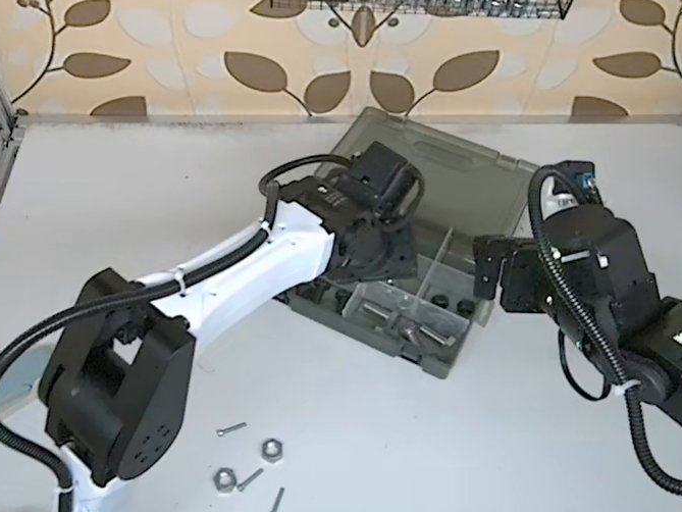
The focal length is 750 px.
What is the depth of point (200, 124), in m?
1.229
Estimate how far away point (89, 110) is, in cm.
126.1
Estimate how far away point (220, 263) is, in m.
0.567
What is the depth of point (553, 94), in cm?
122.3
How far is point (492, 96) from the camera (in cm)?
122.5
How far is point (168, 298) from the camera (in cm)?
53.4
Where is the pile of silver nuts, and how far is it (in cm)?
(271, 449), 88.6 cm
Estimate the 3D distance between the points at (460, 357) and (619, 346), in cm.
38.1
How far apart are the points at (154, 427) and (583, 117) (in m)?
0.972
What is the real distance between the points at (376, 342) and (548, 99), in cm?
53.9
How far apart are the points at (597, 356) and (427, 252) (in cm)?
43.6
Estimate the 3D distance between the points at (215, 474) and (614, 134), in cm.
81.8
